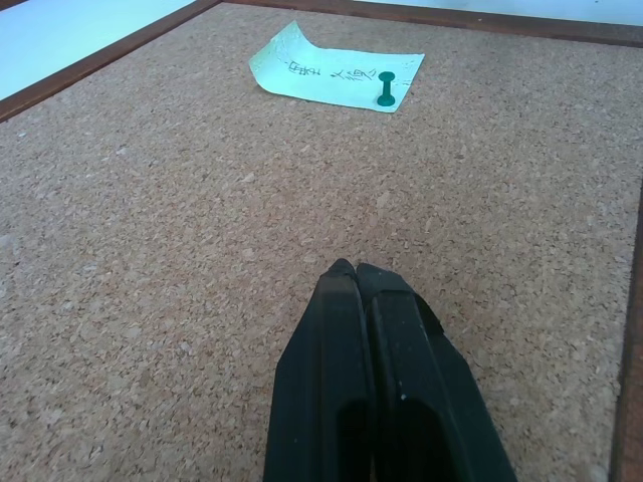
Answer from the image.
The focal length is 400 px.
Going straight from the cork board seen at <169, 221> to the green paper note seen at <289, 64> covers 11.3 centimeters.
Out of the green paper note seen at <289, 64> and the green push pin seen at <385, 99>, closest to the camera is the green push pin.
